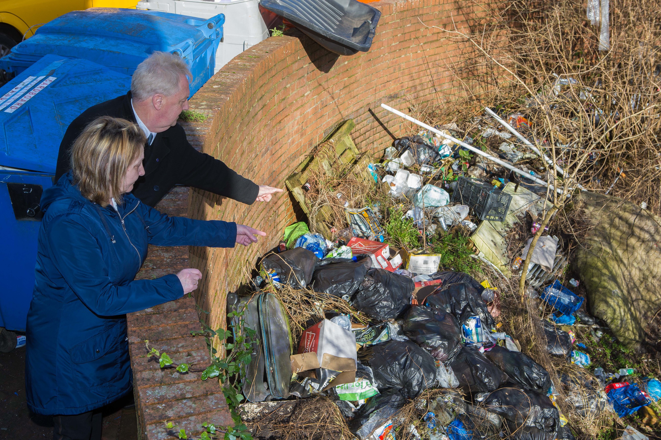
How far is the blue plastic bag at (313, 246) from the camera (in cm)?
450.4
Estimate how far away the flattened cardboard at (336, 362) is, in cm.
316.0
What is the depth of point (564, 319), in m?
4.93
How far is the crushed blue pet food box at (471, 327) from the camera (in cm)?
408.6
